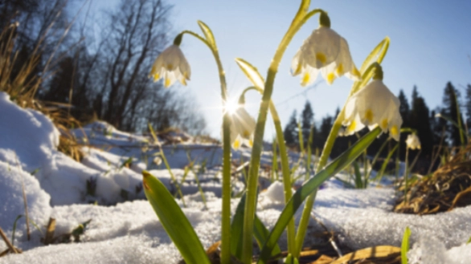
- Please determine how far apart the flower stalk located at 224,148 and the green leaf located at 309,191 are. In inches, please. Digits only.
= 1.8
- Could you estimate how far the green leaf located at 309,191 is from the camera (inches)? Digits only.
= 8.0
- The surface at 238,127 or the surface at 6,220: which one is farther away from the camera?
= surface at 6,220
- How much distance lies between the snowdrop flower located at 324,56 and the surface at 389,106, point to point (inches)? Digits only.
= 1.4
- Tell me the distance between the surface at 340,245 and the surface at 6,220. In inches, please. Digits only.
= 8.6
